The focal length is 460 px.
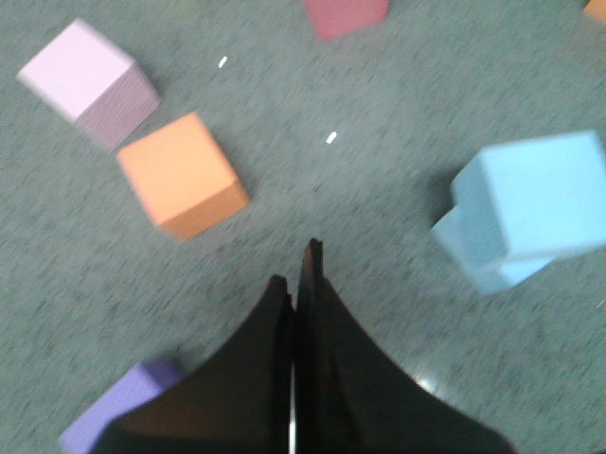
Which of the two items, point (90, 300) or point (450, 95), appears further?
point (450, 95)

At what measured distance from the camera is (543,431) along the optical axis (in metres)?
0.31

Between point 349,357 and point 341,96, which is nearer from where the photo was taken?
point 349,357

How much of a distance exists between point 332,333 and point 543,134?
347 mm

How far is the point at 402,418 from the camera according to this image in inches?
2.46

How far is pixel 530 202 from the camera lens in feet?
0.77

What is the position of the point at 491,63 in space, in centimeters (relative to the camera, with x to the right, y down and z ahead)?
(15.8, -11.9, 39.2)

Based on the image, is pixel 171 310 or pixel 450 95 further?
pixel 450 95

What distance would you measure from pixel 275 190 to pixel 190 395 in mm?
303

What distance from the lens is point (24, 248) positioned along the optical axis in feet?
1.19

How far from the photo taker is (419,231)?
1.156 ft

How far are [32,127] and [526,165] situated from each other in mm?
377

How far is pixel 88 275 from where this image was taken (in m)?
0.35

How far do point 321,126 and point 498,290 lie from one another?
0.605ft

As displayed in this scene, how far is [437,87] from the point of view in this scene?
0.39 metres

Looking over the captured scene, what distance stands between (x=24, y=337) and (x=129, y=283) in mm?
83

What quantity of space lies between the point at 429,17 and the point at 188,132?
23.8 cm

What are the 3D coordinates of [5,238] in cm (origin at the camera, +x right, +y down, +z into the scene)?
(-23.3, 2.6, 36.5)

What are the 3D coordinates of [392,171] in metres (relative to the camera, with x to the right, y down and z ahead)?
(0.070, -0.027, 0.367)

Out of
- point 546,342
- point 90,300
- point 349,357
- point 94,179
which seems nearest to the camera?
point 349,357

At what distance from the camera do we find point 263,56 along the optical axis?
0.40m

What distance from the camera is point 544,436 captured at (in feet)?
1.02

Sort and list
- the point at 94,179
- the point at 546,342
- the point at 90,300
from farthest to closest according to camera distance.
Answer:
the point at 94,179, the point at 90,300, the point at 546,342
